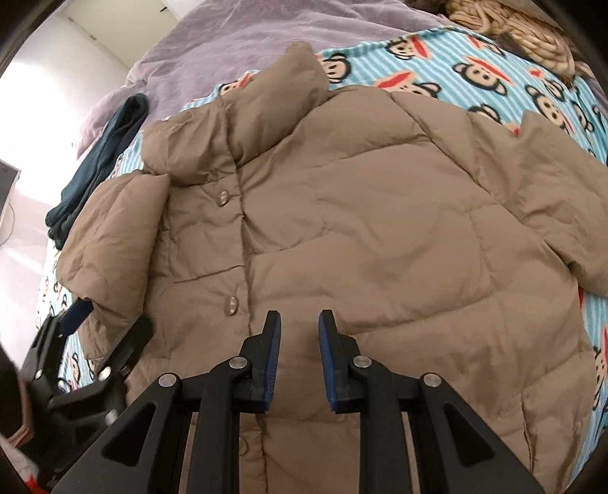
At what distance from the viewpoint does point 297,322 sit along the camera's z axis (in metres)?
0.14

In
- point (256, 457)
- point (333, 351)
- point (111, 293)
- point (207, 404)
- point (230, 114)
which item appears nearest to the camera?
point (207, 404)

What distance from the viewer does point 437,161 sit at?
5.30 inches

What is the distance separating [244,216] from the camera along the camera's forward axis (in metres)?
0.19

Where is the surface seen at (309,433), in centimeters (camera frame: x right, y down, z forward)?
(0.7, 10.5, 11.2)

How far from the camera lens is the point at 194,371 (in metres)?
0.15

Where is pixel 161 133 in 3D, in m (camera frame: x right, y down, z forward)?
(-0.151, -0.138, 0.198)

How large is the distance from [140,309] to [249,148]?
17.2 centimetres

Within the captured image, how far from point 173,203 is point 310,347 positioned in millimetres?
190

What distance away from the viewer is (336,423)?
0.11 metres

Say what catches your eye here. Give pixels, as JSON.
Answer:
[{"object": "monkey-print blanket", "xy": [475, 76]}]

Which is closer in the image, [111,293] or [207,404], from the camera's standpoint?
[207,404]

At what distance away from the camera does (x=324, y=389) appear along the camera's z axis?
12.0 cm

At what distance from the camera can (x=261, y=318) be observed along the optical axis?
0.15 meters

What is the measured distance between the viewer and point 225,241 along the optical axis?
182 millimetres

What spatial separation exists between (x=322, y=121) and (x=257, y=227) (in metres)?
0.10

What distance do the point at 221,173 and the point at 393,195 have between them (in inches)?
5.84

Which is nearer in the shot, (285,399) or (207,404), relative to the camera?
(207,404)
